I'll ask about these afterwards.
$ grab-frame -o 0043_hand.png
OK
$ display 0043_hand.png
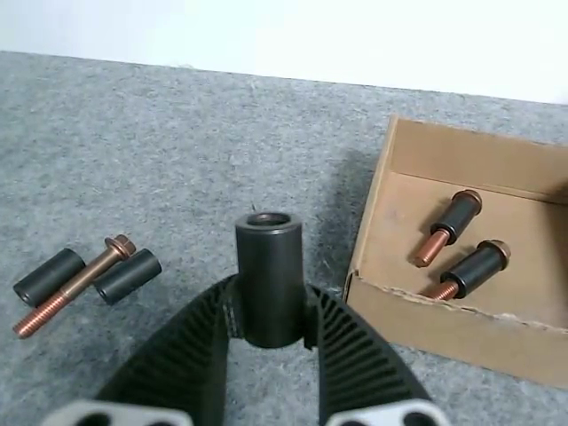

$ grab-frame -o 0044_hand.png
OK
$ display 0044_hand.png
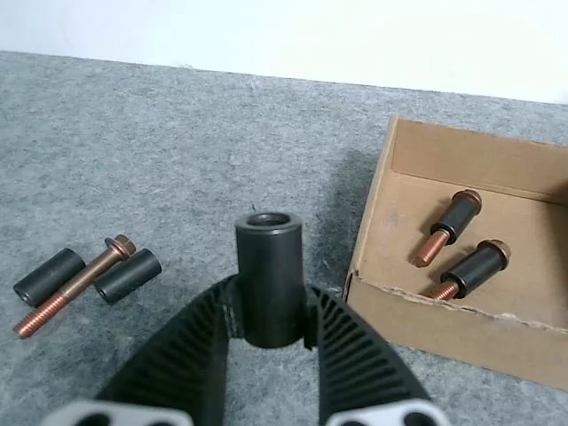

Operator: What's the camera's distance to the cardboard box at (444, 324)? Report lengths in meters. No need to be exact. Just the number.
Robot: 0.19
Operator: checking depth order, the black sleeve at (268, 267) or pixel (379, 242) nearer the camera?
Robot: black sleeve at (268, 267)
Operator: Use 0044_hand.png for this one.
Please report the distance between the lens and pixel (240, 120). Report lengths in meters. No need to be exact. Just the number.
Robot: 0.37
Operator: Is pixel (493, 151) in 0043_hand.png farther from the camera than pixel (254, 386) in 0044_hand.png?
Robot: Yep.
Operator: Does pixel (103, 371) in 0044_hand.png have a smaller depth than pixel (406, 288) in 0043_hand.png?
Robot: Yep.
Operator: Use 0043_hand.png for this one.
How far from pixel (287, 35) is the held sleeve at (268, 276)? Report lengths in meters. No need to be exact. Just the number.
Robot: 0.36
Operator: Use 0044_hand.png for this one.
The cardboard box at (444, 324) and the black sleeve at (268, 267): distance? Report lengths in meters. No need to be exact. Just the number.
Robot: 0.11
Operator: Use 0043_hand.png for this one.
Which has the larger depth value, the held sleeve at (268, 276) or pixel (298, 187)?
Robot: pixel (298, 187)
